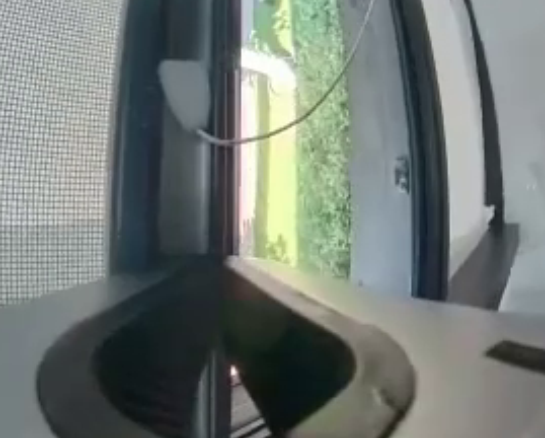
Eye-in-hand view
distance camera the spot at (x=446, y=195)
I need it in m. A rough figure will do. around 0.33 metres
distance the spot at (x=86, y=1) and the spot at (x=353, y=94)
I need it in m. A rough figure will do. around 0.37 metres
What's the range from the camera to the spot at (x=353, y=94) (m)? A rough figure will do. around 0.39 metres
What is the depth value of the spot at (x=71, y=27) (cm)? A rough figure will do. around 24 centimetres
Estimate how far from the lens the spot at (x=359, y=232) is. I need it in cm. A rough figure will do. around 41 centimetres
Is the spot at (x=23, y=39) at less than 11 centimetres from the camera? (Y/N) N
